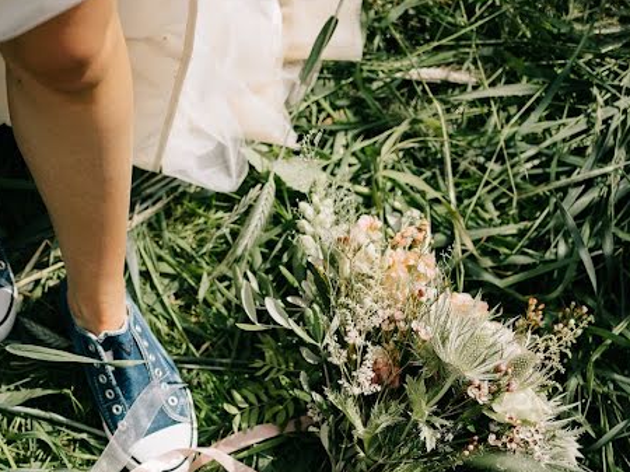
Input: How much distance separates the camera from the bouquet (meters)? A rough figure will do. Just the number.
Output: 1.09
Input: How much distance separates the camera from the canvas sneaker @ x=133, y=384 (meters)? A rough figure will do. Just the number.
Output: 1.12
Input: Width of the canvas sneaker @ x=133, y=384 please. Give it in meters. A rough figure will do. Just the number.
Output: 0.09
